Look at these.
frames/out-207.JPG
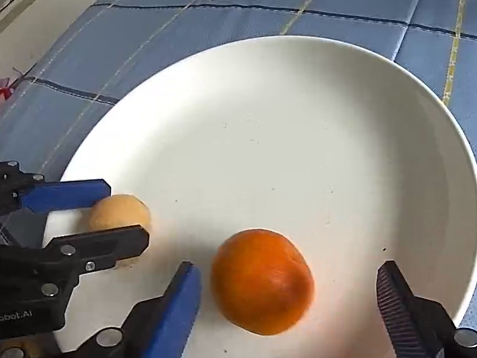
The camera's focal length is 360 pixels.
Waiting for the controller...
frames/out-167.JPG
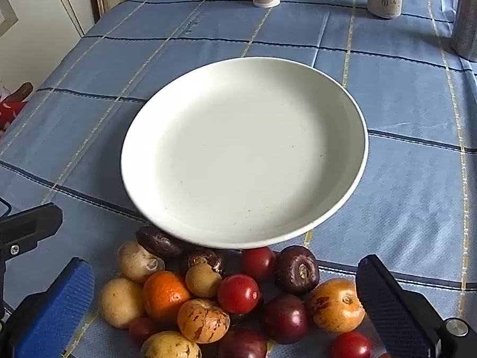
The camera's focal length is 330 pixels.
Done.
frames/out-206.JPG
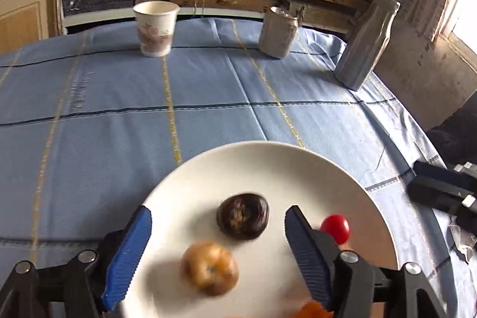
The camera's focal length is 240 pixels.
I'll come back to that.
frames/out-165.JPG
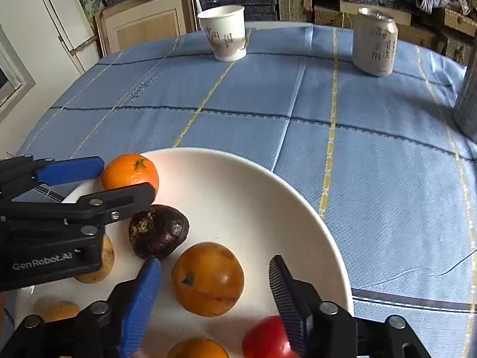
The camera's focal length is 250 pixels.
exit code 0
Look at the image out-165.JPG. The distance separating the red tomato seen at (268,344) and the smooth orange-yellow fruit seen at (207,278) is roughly 0.05 metres.
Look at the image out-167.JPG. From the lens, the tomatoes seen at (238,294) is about 0.22 metres away.
